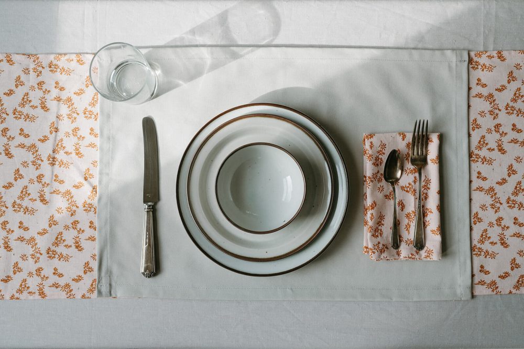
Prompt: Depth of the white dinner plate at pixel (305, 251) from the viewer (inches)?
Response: 23.1

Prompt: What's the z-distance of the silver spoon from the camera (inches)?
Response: 23.7

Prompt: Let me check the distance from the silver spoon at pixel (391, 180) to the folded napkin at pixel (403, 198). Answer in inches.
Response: 1.4

